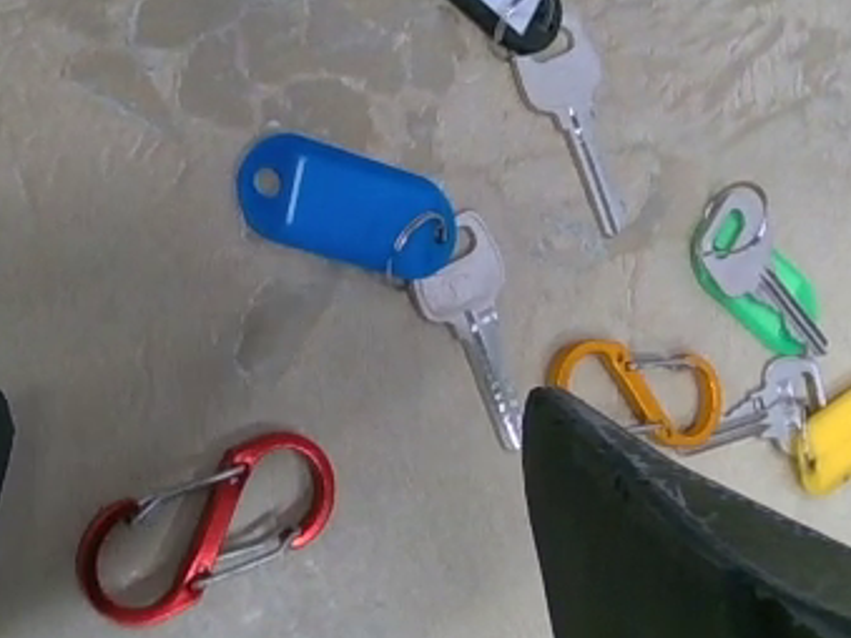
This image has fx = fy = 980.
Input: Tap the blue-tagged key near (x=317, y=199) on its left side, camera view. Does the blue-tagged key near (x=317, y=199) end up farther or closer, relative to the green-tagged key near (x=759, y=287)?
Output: closer
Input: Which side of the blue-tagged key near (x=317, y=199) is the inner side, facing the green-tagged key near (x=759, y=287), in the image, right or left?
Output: right
